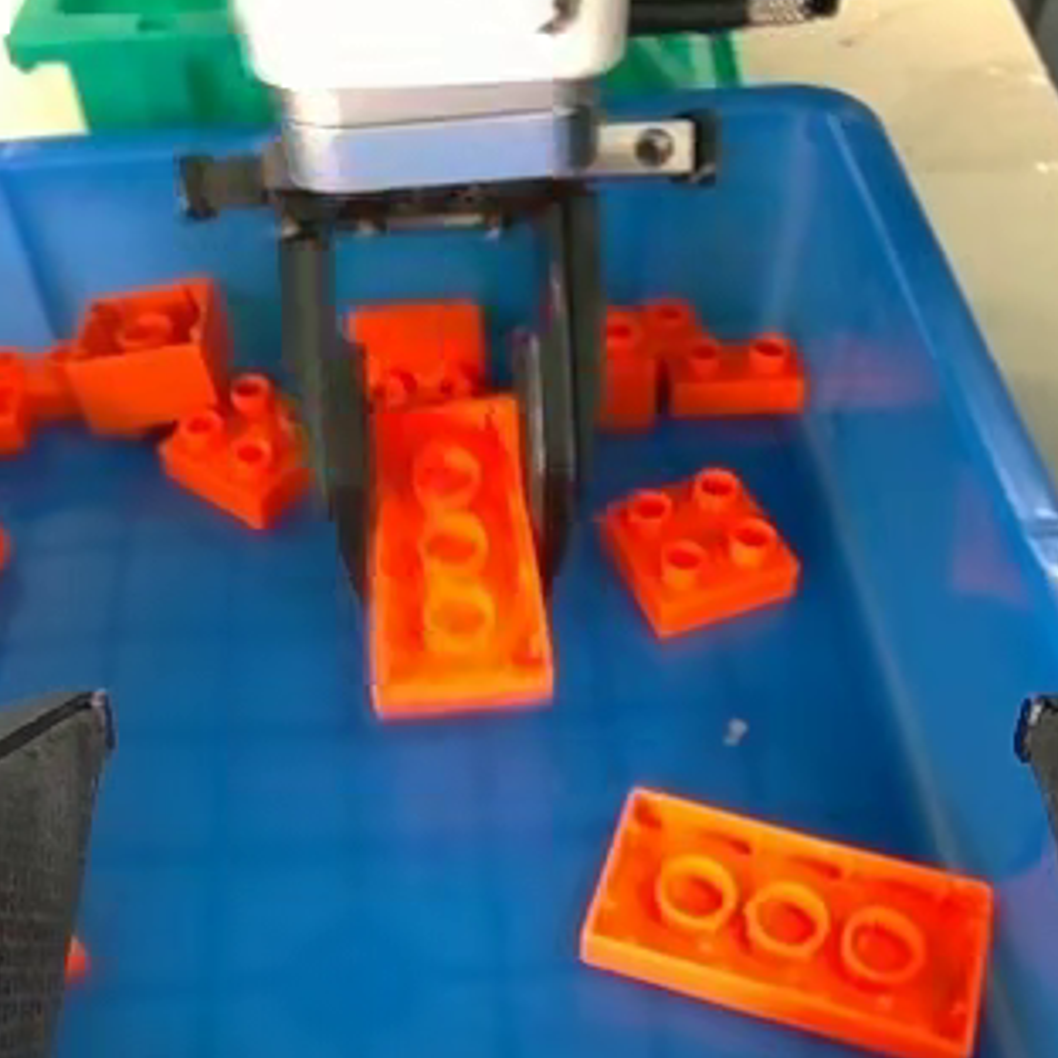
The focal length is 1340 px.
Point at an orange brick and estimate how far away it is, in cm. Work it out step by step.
Pixel: (751, 917)
Opposite edges: (606, 874), (981, 981)
Span in pixels = √((981 − 606)² + (981 − 874)²) = 390 px
True span ≈ 5.9 cm
Depth = focal length × true span / span in pixels = 1340 × 5.9 / 390 = 20.3 cm
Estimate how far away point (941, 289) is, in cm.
22.8
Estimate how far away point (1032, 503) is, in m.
0.194
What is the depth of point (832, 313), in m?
0.268
